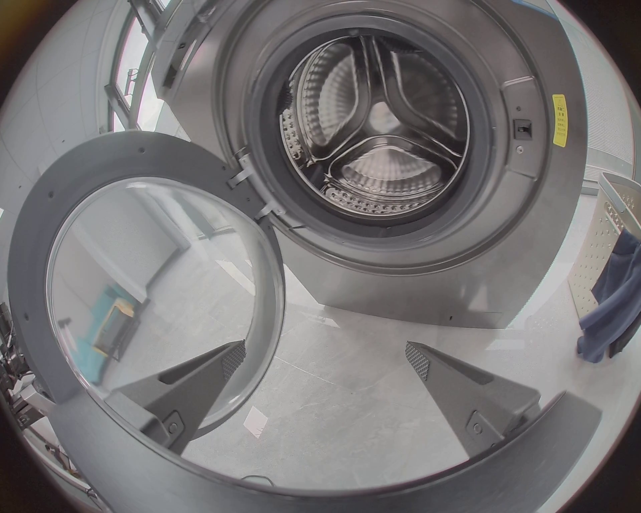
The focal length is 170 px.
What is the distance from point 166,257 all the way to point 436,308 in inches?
140.77

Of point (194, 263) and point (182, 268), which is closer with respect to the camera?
point (194, 263)

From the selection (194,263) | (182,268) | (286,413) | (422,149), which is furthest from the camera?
(182,268)

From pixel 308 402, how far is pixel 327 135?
775 millimetres

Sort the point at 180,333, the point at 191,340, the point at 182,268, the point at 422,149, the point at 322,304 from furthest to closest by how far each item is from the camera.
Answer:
1. the point at 182,268
2. the point at 180,333
3. the point at 191,340
4. the point at 322,304
5. the point at 422,149

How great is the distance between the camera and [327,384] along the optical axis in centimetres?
42.5

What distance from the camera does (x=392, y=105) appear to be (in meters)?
0.303

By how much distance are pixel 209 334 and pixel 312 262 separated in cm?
81.5

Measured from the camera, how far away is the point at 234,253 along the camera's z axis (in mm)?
1423

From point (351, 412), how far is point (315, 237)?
17.51 inches

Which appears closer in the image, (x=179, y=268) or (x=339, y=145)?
(x=339, y=145)

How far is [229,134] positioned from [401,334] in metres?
0.604

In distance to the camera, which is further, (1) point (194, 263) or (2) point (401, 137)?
(1) point (194, 263)

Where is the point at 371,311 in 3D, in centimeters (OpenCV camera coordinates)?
(14.9, 16.1, 48.7)

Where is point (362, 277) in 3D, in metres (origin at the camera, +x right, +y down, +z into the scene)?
(0.090, 0.047, 0.372)

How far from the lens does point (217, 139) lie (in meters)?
0.240

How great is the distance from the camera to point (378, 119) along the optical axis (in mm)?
350

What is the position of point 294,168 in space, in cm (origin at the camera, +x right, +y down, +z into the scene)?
(-5.1, -17.1, 31.5)

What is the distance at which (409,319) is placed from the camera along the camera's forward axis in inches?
17.13

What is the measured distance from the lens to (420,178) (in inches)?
16.10

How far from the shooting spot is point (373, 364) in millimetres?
415

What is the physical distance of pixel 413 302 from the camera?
0.360 m

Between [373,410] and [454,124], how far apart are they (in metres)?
0.710
